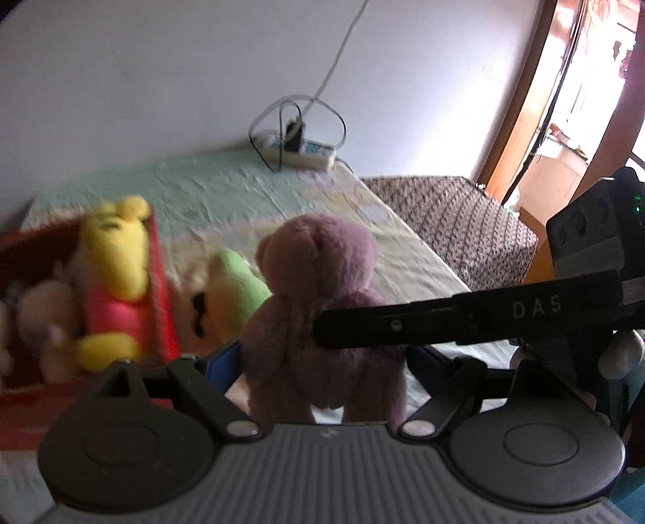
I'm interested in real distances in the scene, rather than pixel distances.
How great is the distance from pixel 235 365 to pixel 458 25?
42.08 inches

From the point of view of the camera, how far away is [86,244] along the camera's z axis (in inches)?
7.35

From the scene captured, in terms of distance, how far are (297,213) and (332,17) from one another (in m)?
0.498

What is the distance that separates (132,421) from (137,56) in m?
0.658

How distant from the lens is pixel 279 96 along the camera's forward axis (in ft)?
2.061

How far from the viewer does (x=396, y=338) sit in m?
0.102

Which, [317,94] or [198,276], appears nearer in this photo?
[198,276]

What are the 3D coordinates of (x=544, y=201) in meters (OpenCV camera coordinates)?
(1.789, -0.552, 2.026)

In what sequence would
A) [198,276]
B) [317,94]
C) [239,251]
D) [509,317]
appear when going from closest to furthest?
[509,317] < [198,276] < [239,251] < [317,94]

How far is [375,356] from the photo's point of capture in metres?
0.115

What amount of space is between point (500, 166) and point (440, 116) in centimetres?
51.9

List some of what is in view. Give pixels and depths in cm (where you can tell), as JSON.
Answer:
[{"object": "green plush", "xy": [238, 290], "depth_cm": 28.5}, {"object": "patterned brown cover", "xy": [451, 217], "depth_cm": 90.5}, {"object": "yellow bear plush", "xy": [117, 274], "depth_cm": 17.6}, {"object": "pink plush bear", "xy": [318, 310]}, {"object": "red box", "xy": [159, 282]}, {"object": "bed", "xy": [281, 193], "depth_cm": 56.1}]

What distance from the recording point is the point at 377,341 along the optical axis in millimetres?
106

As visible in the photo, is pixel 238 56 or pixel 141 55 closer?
pixel 141 55

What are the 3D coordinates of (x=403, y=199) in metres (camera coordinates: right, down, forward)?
(0.225, -0.215, 0.919)

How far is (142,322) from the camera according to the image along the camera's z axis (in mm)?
177

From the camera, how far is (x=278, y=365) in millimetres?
119

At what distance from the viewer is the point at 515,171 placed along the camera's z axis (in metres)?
1.331
